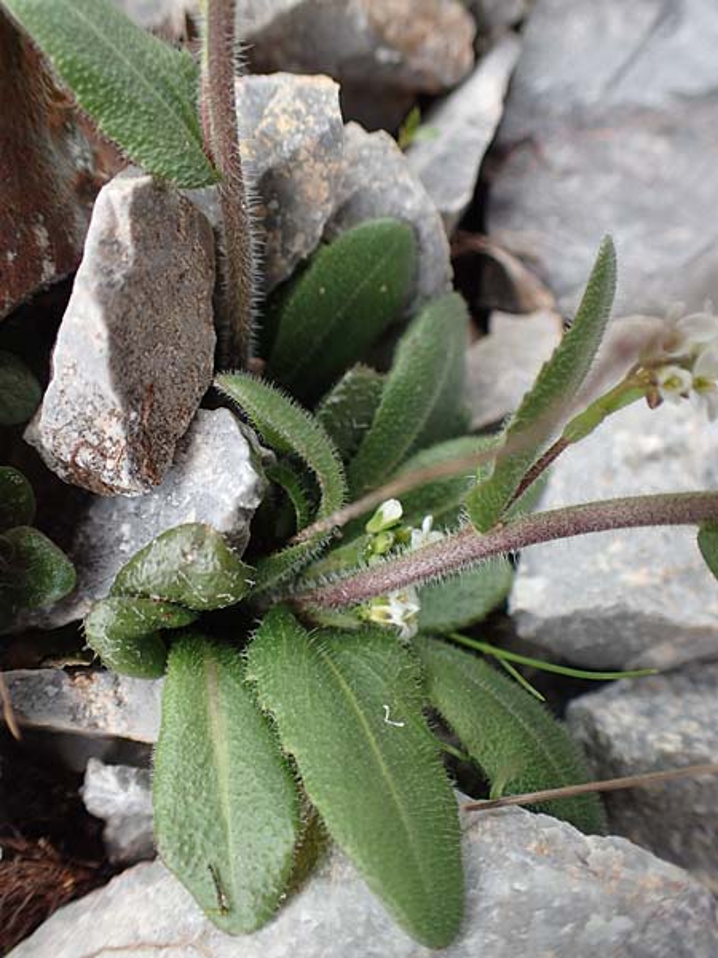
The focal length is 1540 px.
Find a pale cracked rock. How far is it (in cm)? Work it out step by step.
Pixel: (131, 340)
Edge pixels: (99, 490), (160, 187)
Span in pixels = √((160 − 99)² + (490 − 187)²) = 309 px
Actual span ≈ 2.8 cm
Depth = focal length × actual span / span in pixels = 1540 × 2.8 / 309 = 14.0 cm
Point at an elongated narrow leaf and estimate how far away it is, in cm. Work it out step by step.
Pixel: (366, 762)
Edge pixels: (280, 609), (452, 938)
Span in pixels = √((452 − 280)² + (938 − 609)²) = 371 px
Actual span ≈ 3.3 cm
Depth = focal length × actual span / span in pixels = 1540 × 3.3 / 371 = 13.7 cm
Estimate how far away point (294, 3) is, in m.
0.179
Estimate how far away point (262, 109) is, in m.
0.158
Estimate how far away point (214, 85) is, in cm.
14.0
